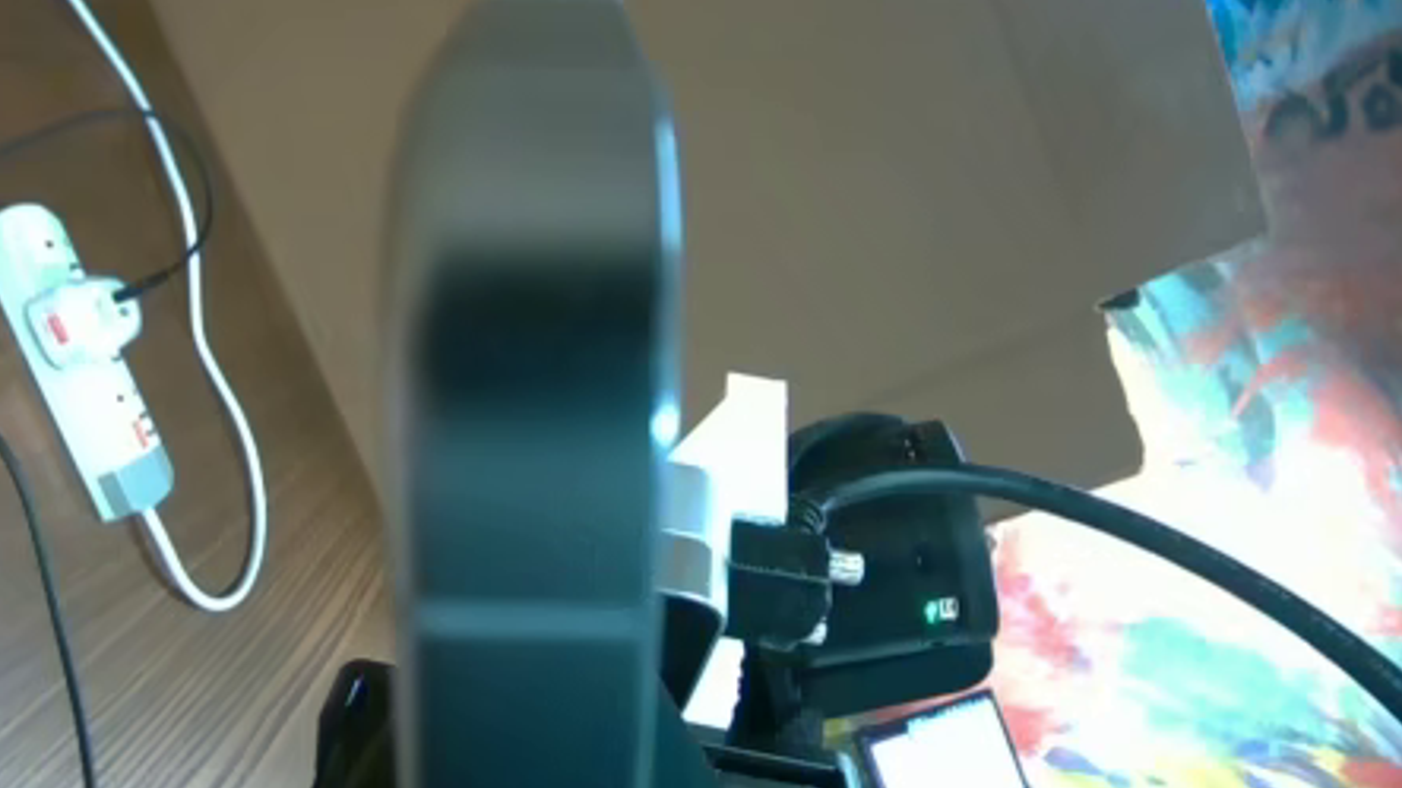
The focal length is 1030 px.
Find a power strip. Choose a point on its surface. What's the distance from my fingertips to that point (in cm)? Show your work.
Where the fingertips would meet: pixel (539, 692), depth ≈ 9.5 cm
Power strip: pixel (87, 387), depth ≈ 62.9 cm
Forward = object depth - fingertip depth = 62.9 - 9.5 = 53.4 cm
Right of the fingertips ≈ -28.3 cm
Down from the fingertips ≈ 0.2 cm
Distance = sqrt(forward^2 + right^2 + down^2) = sqrt(53.4^2 + (-28.3)^2 + 0.2^2) = 60.4 cm
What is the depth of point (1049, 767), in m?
2.374
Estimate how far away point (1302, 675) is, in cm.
220.3
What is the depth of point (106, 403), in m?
0.636
